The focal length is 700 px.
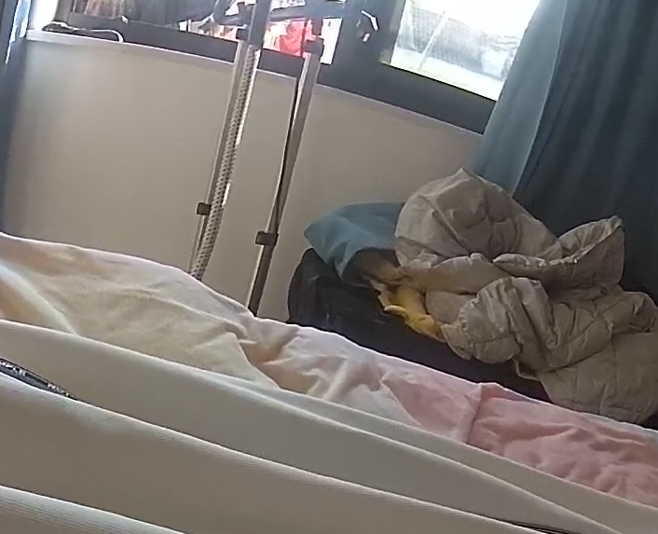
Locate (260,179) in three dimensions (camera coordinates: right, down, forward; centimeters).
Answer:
(-16.5, -22.0, 173.9)

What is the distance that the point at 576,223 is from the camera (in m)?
1.732

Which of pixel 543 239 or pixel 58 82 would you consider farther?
pixel 58 82

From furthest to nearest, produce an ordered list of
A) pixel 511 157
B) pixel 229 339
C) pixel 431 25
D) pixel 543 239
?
pixel 431 25
pixel 511 157
pixel 543 239
pixel 229 339

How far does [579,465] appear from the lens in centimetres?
57.6

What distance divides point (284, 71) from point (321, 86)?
10.6 cm

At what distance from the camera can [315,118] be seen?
175.9 cm

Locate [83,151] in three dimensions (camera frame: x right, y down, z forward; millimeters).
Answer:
(-609, -312, 1700)

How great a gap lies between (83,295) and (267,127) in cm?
130.6

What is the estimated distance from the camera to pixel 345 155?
177.0 cm

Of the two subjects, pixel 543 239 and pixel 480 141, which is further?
pixel 480 141

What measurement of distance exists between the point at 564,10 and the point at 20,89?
1.361m

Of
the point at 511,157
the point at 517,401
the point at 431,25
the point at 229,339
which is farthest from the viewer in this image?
the point at 431,25

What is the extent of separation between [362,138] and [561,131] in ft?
1.656

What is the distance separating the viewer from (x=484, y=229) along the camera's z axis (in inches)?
58.26

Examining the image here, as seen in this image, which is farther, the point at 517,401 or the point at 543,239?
the point at 543,239

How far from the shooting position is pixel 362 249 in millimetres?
1481

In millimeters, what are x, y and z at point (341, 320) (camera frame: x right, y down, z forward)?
(24, 103, 1374)

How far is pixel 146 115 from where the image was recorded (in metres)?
1.685

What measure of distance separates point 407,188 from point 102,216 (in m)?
0.777

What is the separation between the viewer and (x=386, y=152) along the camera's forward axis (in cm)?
177.4

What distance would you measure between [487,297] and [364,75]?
30.07 inches

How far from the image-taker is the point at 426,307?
54.79 inches
